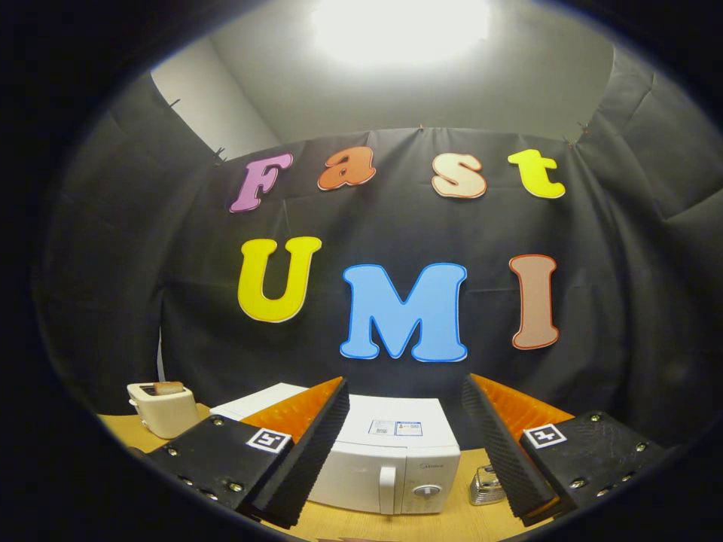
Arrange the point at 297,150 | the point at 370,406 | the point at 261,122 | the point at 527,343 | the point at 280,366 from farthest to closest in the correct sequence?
the point at 261,122 → the point at 297,150 → the point at 280,366 → the point at 527,343 → the point at 370,406

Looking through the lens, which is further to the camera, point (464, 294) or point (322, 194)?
point (322, 194)

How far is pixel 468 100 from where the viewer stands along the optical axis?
139.5 cm

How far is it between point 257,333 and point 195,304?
12.82 inches

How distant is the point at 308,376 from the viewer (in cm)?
63.5

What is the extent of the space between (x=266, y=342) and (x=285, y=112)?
2271 mm

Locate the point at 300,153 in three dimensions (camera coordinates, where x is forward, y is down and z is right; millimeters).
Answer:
(940, -577, -286)

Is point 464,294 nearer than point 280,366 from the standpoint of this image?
Yes

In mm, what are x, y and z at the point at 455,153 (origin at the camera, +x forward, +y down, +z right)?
(756, -497, 318)

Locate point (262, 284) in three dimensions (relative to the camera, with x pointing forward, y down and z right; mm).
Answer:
(747, 47, -320)

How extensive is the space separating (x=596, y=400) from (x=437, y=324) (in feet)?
1.900

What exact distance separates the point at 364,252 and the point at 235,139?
69.34 inches

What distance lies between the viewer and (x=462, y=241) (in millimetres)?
633

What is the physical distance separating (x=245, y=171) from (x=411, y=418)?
1.207 meters

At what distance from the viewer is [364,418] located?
0.371 meters

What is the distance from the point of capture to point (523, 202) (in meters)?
0.621

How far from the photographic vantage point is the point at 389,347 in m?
0.596

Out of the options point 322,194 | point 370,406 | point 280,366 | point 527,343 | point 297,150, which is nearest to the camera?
point 370,406

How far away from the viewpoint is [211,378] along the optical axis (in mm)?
694

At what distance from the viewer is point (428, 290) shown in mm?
612

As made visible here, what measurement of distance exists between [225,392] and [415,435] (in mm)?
716

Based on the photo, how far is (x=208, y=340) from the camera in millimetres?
731

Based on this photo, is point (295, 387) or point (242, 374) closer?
point (295, 387)
